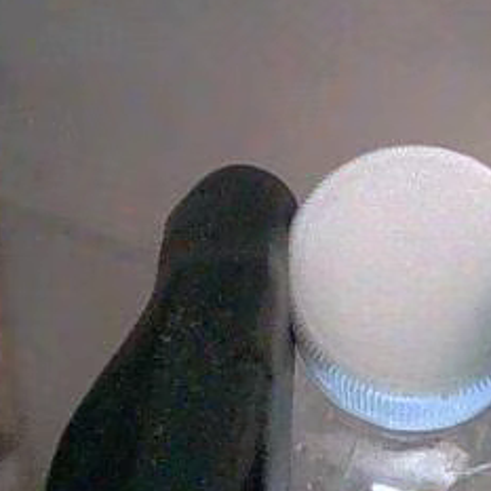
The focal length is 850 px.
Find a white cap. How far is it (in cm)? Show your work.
Location: (416, 256)
Opposite edges: (407, 148), (429, 428)
Apparent size = sqrt((429 - 407)**2 + (428 - 148)**2) = 281 px
Physical size ~ 2.9 cm
Depth = focal length * physical size / apparent size = 850 * 2.9 / 281 = 8.8 cm
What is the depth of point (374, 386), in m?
0.083
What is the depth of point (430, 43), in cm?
59.5
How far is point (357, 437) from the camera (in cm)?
10.3
